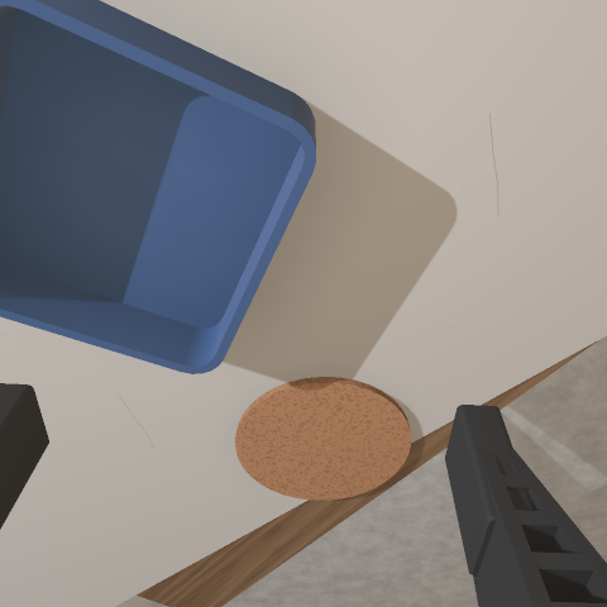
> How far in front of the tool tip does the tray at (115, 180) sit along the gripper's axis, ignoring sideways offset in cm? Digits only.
12.4
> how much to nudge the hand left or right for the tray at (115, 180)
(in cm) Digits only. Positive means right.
-6.6
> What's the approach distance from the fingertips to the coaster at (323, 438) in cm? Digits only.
13.2
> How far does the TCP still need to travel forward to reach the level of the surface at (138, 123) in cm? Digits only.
12.3
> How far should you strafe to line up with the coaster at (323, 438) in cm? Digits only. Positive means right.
1.1
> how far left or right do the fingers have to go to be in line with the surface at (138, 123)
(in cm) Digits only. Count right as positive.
-5.3
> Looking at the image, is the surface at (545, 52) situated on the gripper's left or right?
right
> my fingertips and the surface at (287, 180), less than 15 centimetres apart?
yes
